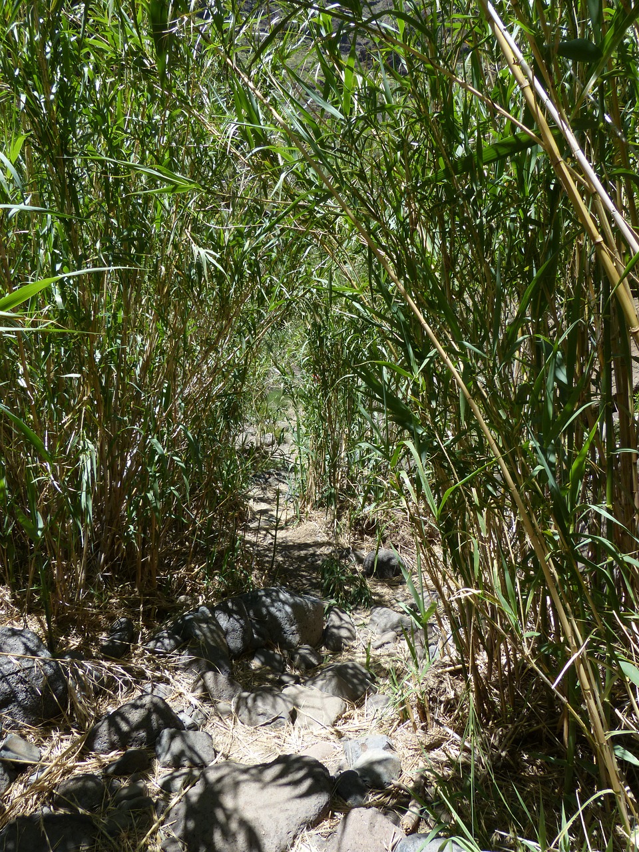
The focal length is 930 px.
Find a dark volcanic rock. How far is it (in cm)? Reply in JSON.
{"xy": [133, 725], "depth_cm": 294.3}
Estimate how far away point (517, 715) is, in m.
2.648
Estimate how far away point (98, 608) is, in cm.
339.8
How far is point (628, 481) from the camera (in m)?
2.306
